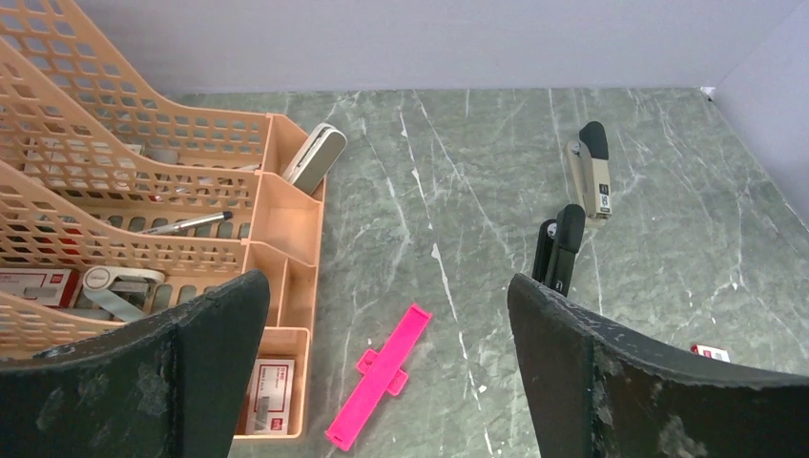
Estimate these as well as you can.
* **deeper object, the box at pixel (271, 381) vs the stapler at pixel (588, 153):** stapler
